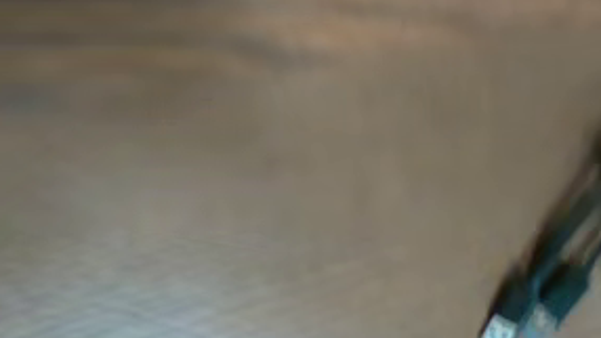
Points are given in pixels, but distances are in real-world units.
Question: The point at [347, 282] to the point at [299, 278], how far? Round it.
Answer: About 2 cm.

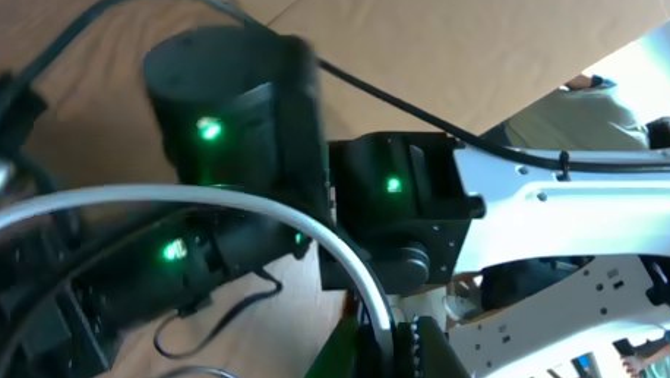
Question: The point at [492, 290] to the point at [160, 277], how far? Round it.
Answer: About 199 cm.

